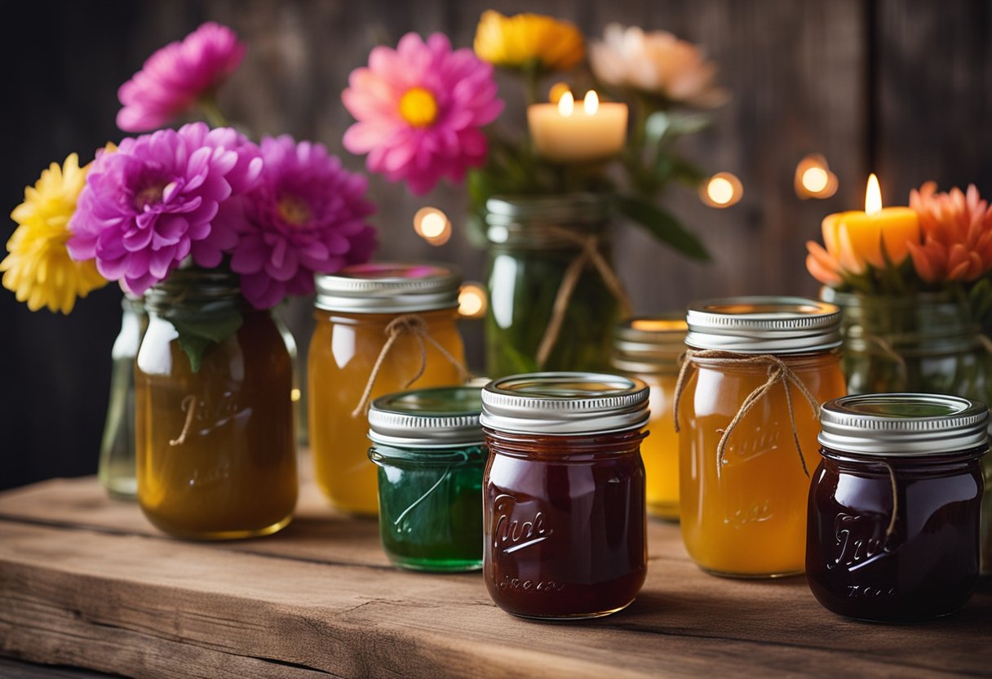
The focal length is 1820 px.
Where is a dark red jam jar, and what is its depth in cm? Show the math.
Pixel: (564, 494)
Opposite edges: (560, 619), (566, 372)
Size in the image = sqrt((566 - 560)^2 + (619 - 372)^2) = 247 px
Real size ≈ 10.6 cm
Depth = focal length * real size / size in the image = 1820 * 10.6 / 247 = 78.1 cm
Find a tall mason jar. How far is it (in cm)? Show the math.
Pixel: (214, 415)
Opposite edges: (198, 270), (226, 538)
Size in the image = sqrt((226 - 198)^2 + (538 - 270)^2) = 269 px
Real size ≈ 13.6 cm
Depth = focal length * real size / size in the image = 1820 * 13.6 / 269 = 92.0 cm
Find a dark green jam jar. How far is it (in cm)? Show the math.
Pixel: (428, 477)
Opposite edges: (425, 389), (435, 570)
Size in the image = sqrt((435 - 425)^2 + (570 - 389)^2) = 181 px
Real size ≈ 8.5 cm
Depth = focal length * real size / size in the image = 1820 * 8.5 / 181 = 85.5 cm
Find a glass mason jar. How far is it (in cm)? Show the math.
Pixel: (753, 428)
Opposite edges: (735, 574), (769, 297)
Size in the image = sqrt((769 - 735)^2 + (574 - 297)^2) = 279 px
Real size ≈ 12.8 cm
Depth = focal length * real size / size in the image = 1820 * 12.8 / 279 = 83.5 cm
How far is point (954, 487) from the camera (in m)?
0.768
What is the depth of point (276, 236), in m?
0.919
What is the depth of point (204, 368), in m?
0.907
